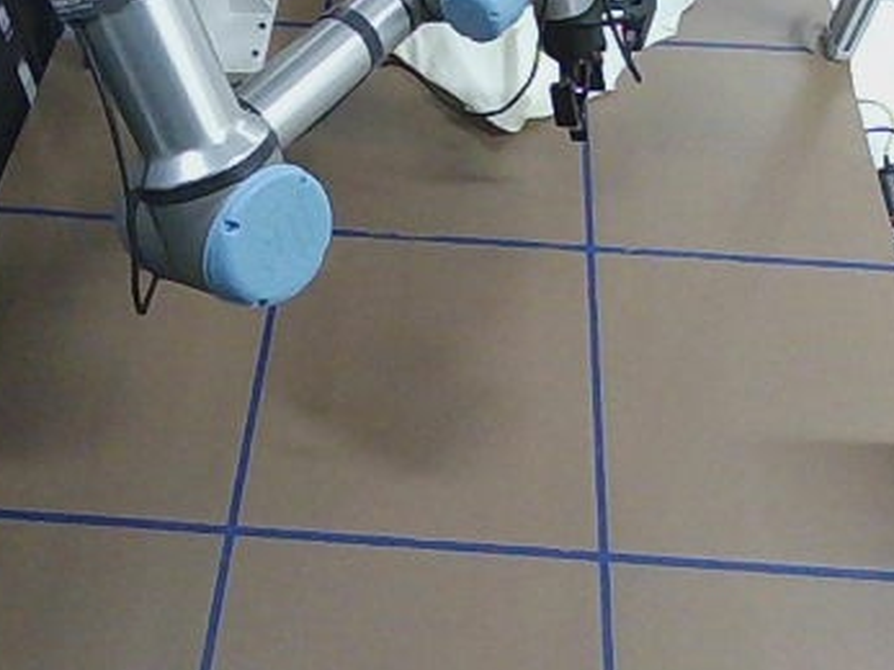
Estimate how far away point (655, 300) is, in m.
1.191
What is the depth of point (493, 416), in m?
1.098
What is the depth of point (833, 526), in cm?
102.5
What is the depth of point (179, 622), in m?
0.968
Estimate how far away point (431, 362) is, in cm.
114.1
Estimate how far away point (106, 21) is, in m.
0.662
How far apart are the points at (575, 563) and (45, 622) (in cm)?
54.8
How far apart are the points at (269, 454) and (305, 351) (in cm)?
13.8
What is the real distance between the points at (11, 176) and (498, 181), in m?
0.667
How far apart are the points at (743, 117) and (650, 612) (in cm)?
73.1
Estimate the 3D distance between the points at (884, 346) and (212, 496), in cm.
81.2
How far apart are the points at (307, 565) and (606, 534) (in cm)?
31.9
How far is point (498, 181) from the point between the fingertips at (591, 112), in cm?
16.5
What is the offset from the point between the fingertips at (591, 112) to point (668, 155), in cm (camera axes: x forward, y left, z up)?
12.1, -13.1, -4.2
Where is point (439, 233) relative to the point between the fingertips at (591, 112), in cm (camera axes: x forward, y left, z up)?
4.3, 19.2, -15.2
